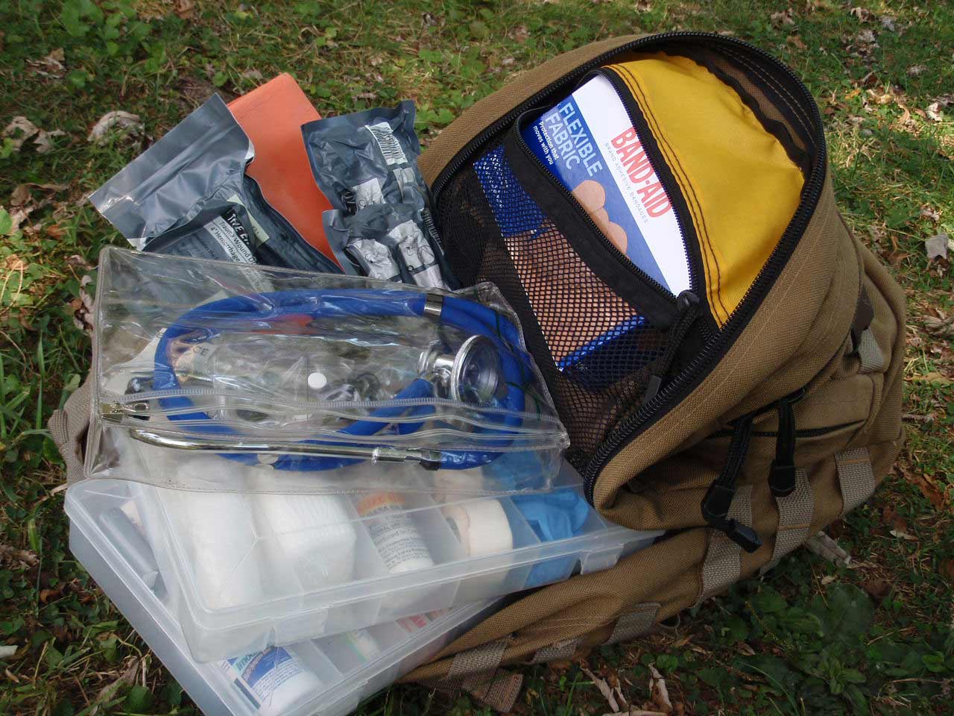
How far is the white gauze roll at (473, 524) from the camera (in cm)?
52.7
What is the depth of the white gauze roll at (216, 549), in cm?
47.3
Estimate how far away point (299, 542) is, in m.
0.484
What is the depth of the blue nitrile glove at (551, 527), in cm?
55.4
